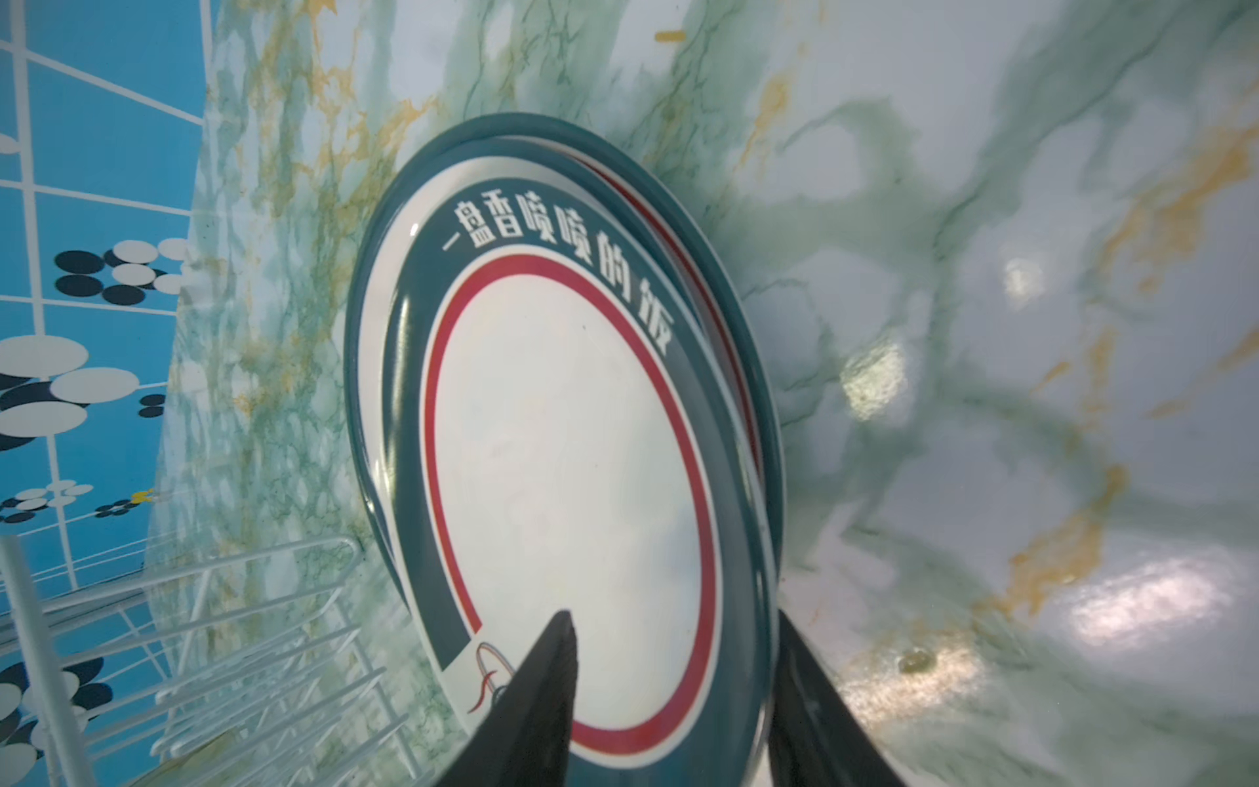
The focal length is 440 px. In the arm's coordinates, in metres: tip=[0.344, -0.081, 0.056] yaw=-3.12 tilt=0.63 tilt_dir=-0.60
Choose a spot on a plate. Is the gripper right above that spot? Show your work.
Plate: pixel (553, 452)
Spot straight below the gripper: (687, 601)
Offset right in the image ≈ -0.055 m
Offset up in the image ≈ 0.024 m
Image right, in the arm's axes = (cos(yaw), sin(yaw)) = (cos(-3.12), sin(-3.12)) = (-1.000, -0.022)
Image up, in the arm's axes = (-sin(yaw), cos(yaw)) = (0.022, -1.000)
Move = offset right × image right + offset up × image up = -0.055 × (-1.000, -0.022) + 0.024 × (0.022, -1.000) = (0.056, -0.023) m
Target = tip + move = (0.344, -0.081) + (0.056, -0.023) = (0.400, -0.104) m
Distance to move = √(0.056² + (-0.023)²) = 0.061 m
Lined up (within 0.02 m)? 0.061 ≥ 0.02, so no
